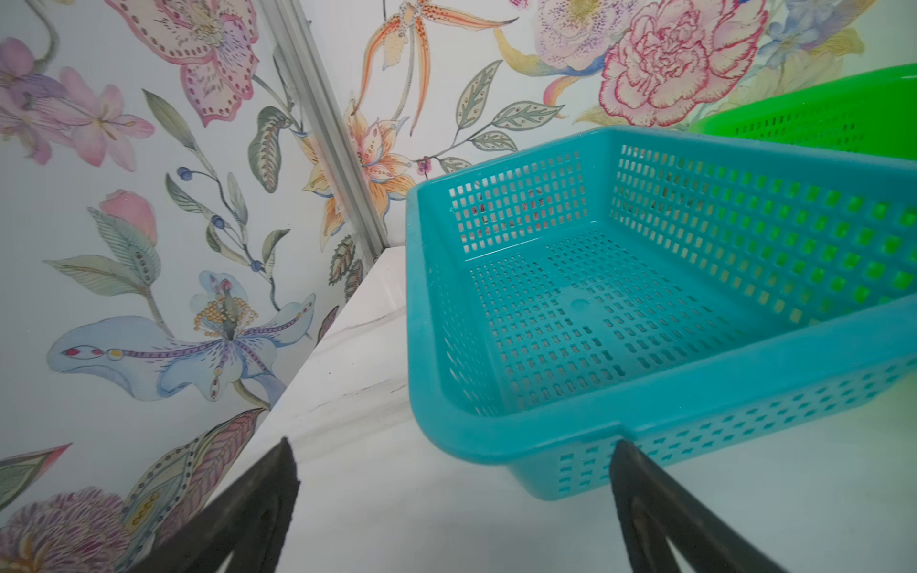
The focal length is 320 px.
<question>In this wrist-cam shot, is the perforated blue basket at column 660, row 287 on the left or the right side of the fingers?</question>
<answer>right</answer>
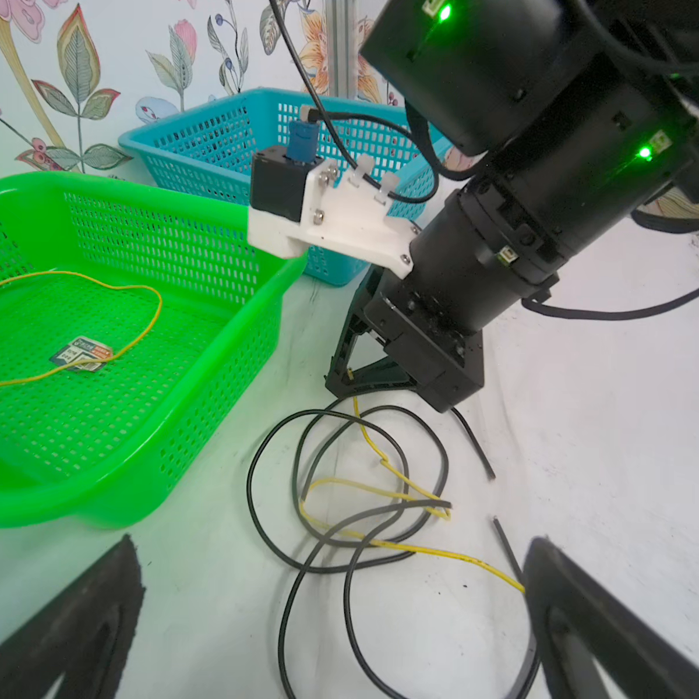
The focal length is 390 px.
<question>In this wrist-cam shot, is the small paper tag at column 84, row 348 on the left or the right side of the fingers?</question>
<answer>left</answer>
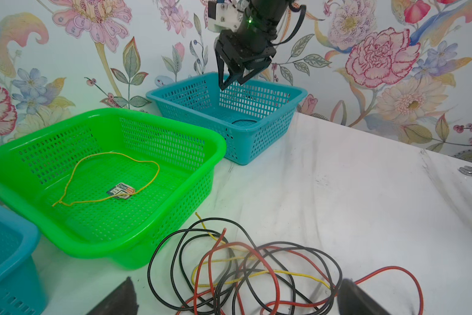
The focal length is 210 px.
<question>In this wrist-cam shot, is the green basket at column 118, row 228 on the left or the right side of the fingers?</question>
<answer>left</answer>
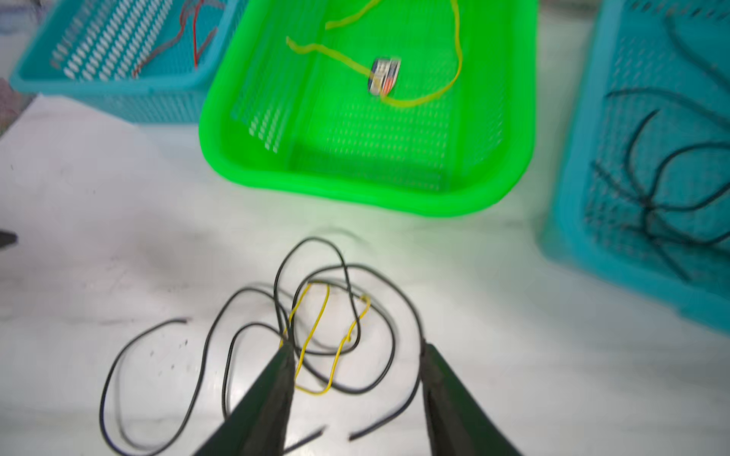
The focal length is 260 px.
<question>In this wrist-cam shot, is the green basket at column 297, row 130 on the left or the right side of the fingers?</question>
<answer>left</answer>
